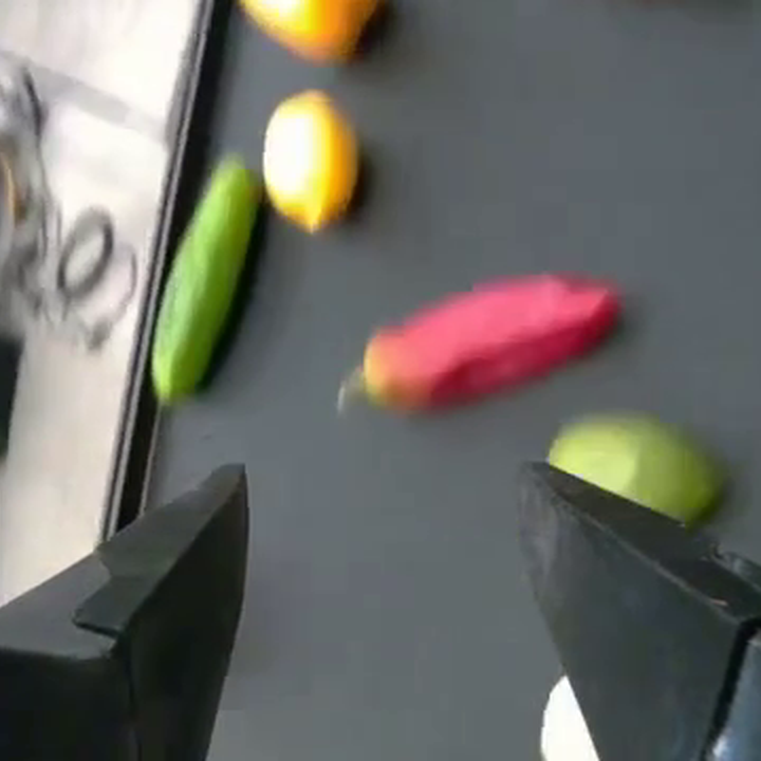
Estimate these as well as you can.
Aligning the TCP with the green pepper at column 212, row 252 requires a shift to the left.
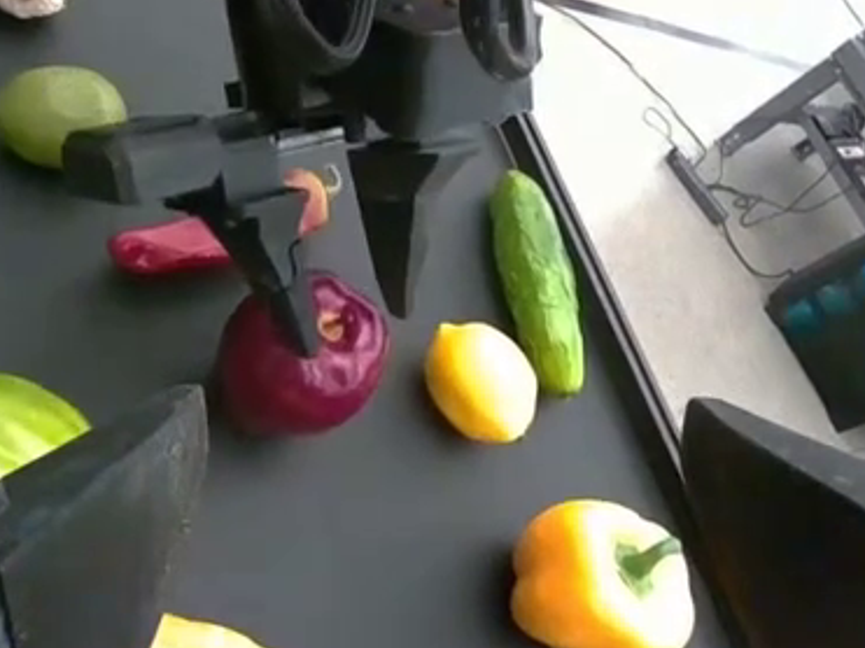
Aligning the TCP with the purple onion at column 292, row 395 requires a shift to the left.
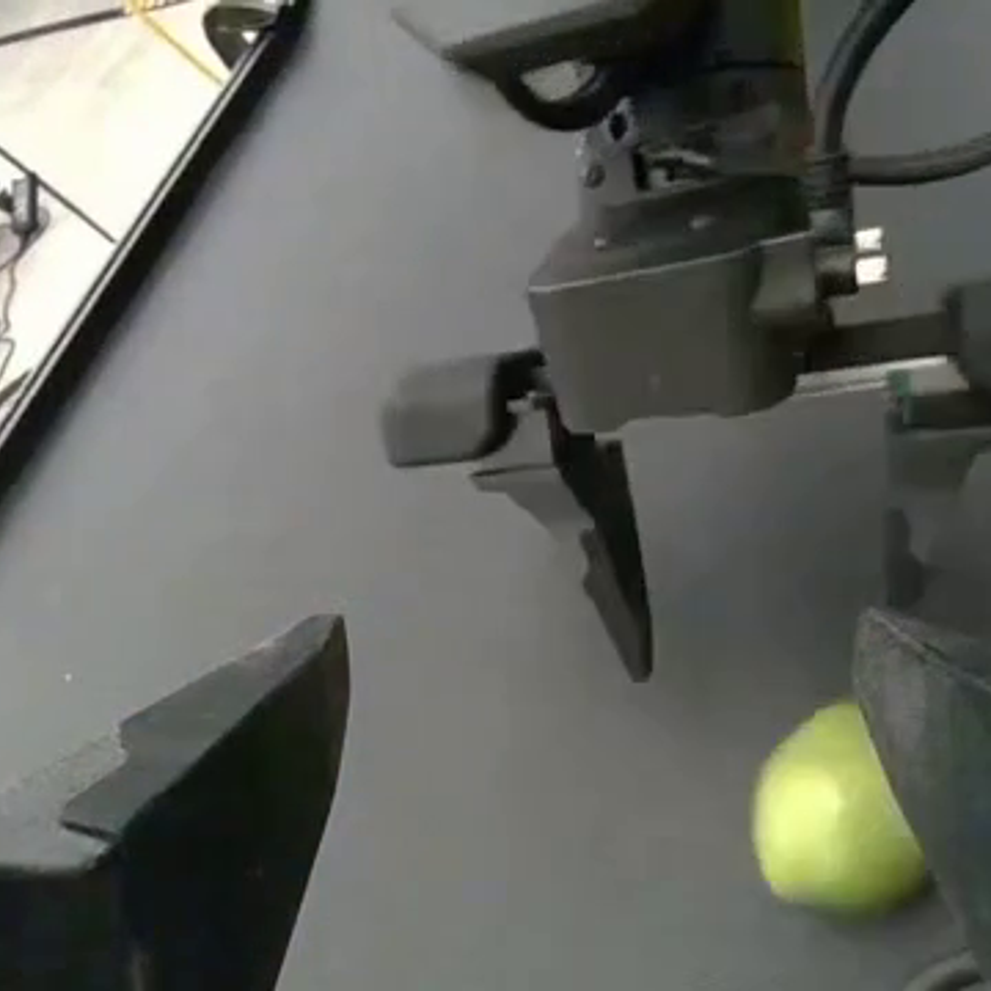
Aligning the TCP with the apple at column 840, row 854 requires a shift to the right.
